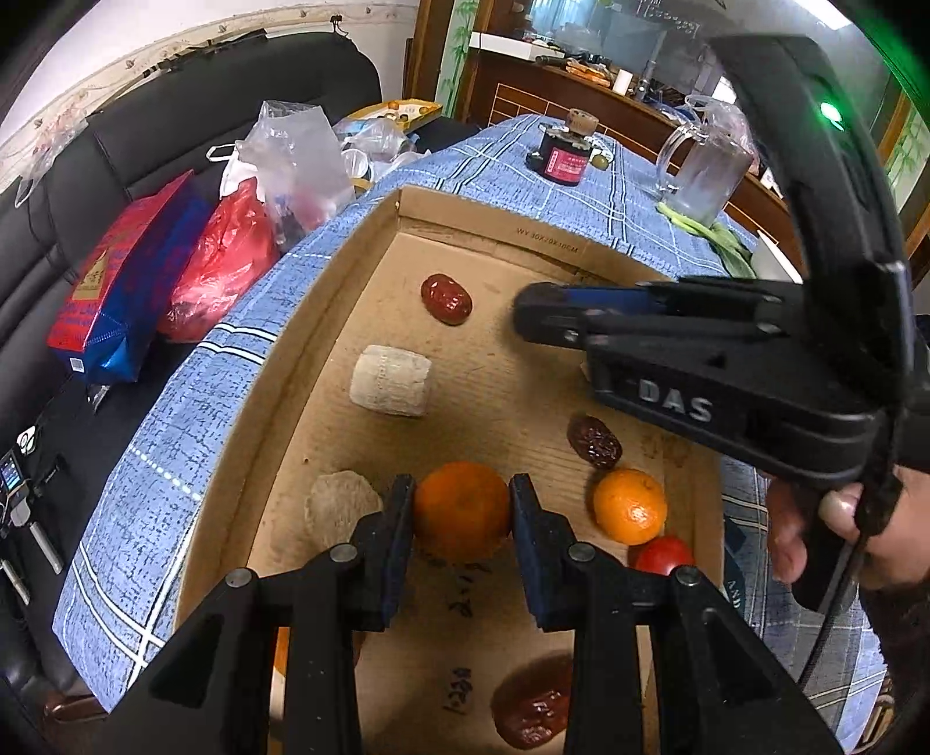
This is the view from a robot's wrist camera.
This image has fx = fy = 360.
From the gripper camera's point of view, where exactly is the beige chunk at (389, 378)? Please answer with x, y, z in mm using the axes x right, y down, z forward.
(-29, -5, 139)
